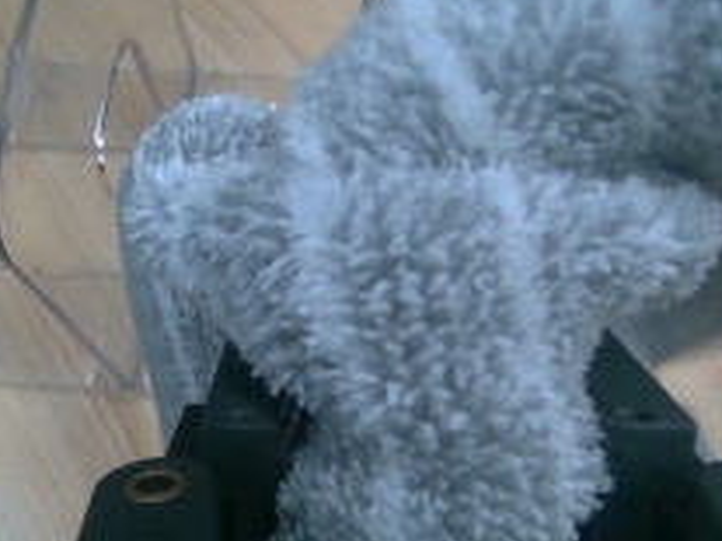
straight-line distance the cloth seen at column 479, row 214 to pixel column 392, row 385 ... 2.0 cm
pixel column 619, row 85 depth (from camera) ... 8.3 cm
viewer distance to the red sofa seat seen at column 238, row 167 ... No red sofa seat visible
